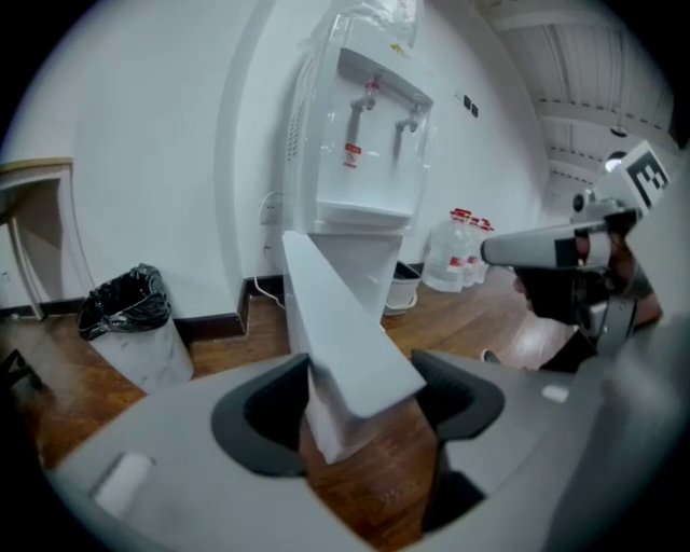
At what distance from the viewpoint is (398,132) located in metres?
0.278

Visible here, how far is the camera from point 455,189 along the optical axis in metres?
0.962

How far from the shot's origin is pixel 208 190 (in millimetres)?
285

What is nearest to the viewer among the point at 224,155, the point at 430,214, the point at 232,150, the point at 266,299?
the point at 224,155

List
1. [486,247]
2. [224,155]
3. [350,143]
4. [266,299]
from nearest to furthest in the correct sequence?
[486,247]
[350,143]
[224,155]
[266,299]

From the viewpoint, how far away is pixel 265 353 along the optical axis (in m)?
0.441

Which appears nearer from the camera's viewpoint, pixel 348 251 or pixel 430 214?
pixel 348 251

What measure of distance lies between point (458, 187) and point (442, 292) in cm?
78.3

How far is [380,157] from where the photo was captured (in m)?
0.291

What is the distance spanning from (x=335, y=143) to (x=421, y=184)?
0.216 m

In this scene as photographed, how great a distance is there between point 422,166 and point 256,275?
721 millimetres

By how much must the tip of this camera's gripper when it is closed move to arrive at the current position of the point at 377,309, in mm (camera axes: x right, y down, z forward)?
(90, 69, 421)

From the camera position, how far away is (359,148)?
0.868ft

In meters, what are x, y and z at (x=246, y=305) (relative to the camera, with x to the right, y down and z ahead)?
(-0.395, 0.124, 0.559)

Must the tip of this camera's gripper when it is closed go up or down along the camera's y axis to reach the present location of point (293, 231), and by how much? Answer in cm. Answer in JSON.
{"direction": "up", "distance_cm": 12.8}

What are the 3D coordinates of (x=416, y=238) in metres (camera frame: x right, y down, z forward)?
(0.438, -0.224, 0.988)

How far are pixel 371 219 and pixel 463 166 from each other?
3.930 ft

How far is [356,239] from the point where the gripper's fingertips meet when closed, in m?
0.265

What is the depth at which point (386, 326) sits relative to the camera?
2.072ft

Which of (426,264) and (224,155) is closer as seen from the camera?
(224,155)

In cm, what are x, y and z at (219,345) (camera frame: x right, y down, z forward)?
(-41.5, 23.2, 41.4)

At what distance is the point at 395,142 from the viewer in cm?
28.7

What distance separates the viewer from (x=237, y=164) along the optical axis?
0.445 m

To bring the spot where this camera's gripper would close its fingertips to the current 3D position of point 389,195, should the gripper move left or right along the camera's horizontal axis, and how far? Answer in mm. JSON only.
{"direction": "right", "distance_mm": 85}

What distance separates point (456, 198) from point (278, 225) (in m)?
1.204

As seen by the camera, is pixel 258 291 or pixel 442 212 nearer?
pixel 258 291

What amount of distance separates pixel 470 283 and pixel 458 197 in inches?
25.68
